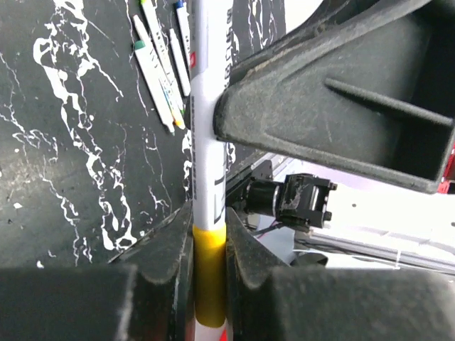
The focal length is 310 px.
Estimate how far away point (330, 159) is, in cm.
9.2
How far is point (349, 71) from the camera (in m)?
0.094
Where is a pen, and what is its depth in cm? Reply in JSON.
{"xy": [141, 53], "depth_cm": 31.8}
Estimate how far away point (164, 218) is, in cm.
38.3
